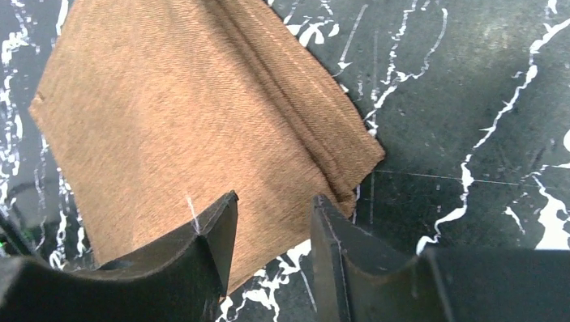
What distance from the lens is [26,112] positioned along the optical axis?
0.355 metres

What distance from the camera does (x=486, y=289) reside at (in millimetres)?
32

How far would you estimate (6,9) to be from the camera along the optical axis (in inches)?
13.27

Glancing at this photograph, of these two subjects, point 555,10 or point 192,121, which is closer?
point 555,10

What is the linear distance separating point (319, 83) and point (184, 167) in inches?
4.18

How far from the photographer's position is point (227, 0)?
18.2 cm

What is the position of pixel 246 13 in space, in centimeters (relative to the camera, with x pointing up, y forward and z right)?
(7.5, 17.7, -1.9)

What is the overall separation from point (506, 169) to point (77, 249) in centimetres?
37.2

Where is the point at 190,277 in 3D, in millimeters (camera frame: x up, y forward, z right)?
(-26, 77, -21)

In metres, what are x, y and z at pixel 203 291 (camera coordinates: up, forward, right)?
(-0.033, 0.090, -0.021)

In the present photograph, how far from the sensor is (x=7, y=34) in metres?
0.345

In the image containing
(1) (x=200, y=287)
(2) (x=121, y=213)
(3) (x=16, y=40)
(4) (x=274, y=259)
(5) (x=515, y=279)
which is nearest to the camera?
(5) (x=515, y=279)

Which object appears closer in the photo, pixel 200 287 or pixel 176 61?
pixel 200 287

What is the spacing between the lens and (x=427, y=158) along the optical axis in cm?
14.9

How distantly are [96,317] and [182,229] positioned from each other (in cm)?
5.8

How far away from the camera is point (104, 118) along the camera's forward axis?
27.1 centimetres

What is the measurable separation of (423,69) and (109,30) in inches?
8.54

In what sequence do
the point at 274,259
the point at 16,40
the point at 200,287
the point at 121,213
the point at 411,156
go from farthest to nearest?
1. the point at 16,40
2. the point at 121,213
3. the point at 274,259
4. the point at 411,156
5. the point at 200,287

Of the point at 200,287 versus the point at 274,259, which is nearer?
the point at 200,287

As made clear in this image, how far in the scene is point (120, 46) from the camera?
244 mm

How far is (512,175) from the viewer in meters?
0.133

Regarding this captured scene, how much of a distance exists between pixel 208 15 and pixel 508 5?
0.136 m

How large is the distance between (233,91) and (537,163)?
5.45 inches
